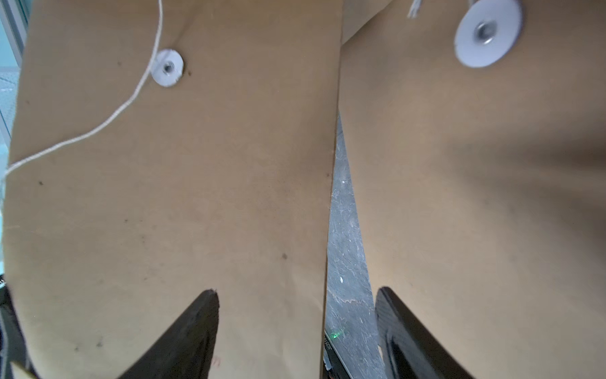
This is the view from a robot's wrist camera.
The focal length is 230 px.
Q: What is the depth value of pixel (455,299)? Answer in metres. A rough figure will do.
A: 0.14 metres
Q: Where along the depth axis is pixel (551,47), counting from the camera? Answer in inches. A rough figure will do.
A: 3 inches
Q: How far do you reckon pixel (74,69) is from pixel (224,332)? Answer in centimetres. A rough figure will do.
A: 18 centimetres
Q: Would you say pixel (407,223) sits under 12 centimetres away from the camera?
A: no
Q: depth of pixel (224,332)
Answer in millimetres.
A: 146 millimetres
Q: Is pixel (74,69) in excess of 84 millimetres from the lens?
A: yes
